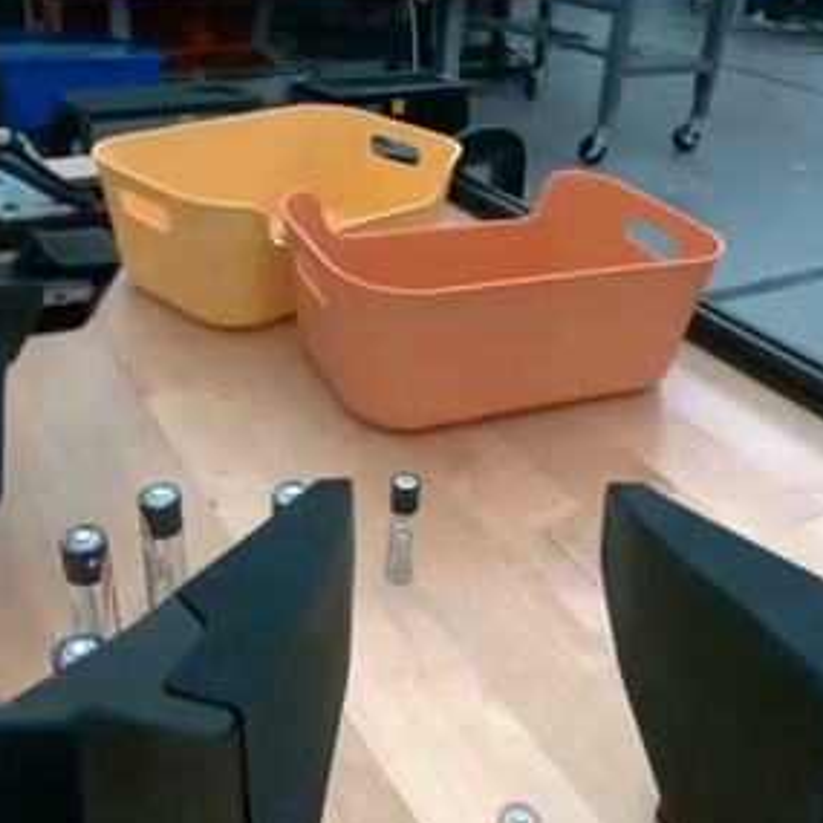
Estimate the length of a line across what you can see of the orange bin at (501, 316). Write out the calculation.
True size ≈ 19.6 cm
Opposite edges: (299, 317), (704, 281)
Size in the image = √((704 - 299)² + (317 - 281)²) = 407 px
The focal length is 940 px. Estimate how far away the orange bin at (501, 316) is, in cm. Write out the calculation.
Distance from the camera = focal length × true size / size in the image = 940 × 19.6 / 407 = 45.3 cm
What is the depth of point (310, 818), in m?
0.083
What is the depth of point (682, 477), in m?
0.421
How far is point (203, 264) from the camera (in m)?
0.493
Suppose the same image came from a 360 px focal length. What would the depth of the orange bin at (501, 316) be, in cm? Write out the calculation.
Distance from the camera = focal length × true size / size in the image = 360 × 19.6 / 407 = 17.3 cm
